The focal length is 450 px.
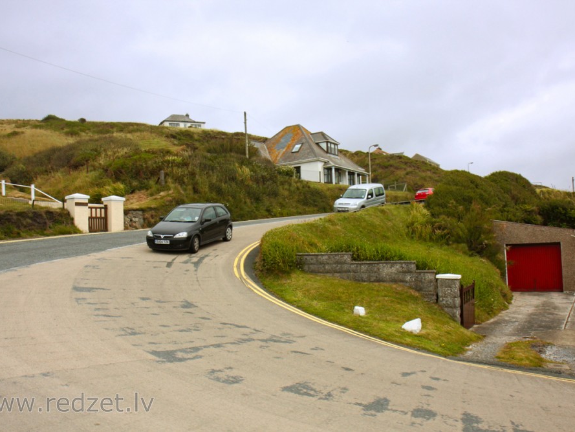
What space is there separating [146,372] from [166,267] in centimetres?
810

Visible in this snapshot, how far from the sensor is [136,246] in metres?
16.5

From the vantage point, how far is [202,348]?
6547 millimetres

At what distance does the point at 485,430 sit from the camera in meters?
4.68

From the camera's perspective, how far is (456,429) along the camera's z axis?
15.3 feet

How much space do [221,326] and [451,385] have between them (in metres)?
3.89

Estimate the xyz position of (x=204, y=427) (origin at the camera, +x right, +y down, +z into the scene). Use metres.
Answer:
(-0.76, 1.92, 4.08)

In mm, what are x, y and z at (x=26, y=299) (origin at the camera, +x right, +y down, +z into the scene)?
(-4894, 1563, 8335)

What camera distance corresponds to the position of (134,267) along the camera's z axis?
1272cm

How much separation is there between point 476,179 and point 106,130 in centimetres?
4697

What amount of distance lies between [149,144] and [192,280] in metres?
33.4

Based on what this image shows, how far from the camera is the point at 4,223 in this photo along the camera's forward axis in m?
18.7

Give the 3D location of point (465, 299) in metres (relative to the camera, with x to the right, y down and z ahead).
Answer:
(5.18, 2.43, 13.22)

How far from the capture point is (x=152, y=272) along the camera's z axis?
1235cm

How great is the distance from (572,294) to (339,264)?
15674 mm

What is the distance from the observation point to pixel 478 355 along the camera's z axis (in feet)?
30.1

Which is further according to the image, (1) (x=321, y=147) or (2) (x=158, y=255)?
(1) (x=321, y=147)

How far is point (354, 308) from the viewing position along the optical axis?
10.8 metres

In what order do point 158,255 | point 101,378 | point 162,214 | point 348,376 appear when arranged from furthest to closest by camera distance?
point 162,214, point 158,255, point 348,376, point 101,378

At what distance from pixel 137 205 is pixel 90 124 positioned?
45.9 metres

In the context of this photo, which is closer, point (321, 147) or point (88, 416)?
point (88, 416)

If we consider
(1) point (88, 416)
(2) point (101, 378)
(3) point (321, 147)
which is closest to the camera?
(1) point (88, 416)
